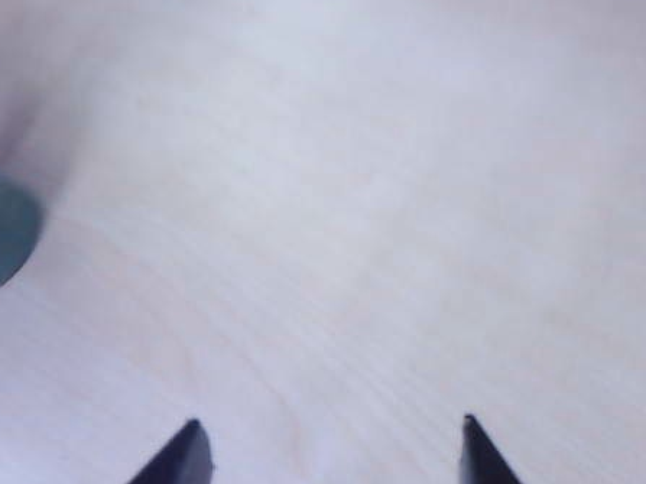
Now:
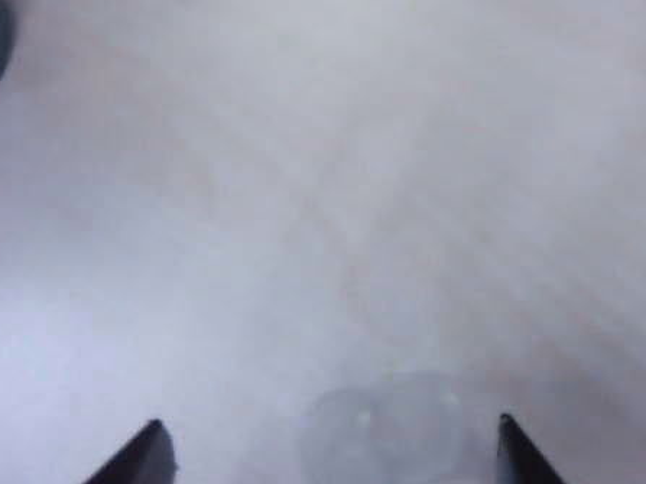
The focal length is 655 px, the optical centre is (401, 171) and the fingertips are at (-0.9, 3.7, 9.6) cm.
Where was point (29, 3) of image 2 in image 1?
[55, 209]
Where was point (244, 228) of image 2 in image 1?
[214, 402]
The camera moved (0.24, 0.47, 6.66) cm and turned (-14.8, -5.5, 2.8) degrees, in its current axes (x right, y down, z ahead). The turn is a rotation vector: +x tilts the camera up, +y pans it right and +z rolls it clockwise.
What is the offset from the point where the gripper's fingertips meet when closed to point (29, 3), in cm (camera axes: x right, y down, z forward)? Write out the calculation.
Match in image 1: (55, 209)
Lens distortion: small
With the camera's turn undone = (55, 209) rotated by (14.8, 5.5, -2.8) degrees = (126, 55)
Disparity in x = 126 - 29 = 97 px
Pixels from centre = 126 - 401 = -275 px
Depth = (focal length · move right - pixels from centre · move ahead) / disparity = (655 · 0.24 - (-275) · 6.66) / 97 = (157.2 - (-1831.5)) / 97 = 1988.7 / 97 = 20.5 cm
Right of the camera ≈ -11.5 cm
Down from the camera ≈ -5.2 cm
From the fingertips = (right, down, depth) - fingertips = (-11.5, -5.2, 20.5) - (-0.9, 3.7, 9.6) = (-10.6, -8.9, 10.9) cm
Between the fingers? no
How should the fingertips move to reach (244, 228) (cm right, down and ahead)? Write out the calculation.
Match in image 1: (214, 402)
Lens distortion: small
With the camera's turn undone = (214, 402) rotated by (14.8, 5.5, -2.8) degrees = (295, 228)
Disparity in x = 295 - 244 = 51 px
Pixels from centre = 295 - 401 = -106 px
Depth = (focal length · move right - pixels from centre · move ahead) / disparity = (655 · 0.24 - (-106) · 6.66) / 51 = (157.2 - (-705.96)) / 51 = 863.16 / 51 = 16.9 cm
Right of the camera = (x - centre x) · depth / focal length = (244 - 401) · 16.9 / 655 = -4.1 cm
Down from the camera = (y - centre y) · depth / focal length = (228 - 171) · 16.9 / 655 = 1.5 cm
From the fingertips = (right, down, depth) - fingertips = (-4.1, 1.5, 16.9) - (-0.9, 3.7, 9.6) = (-3.2, -2.2, 7.3) cm
Between the fingers? no
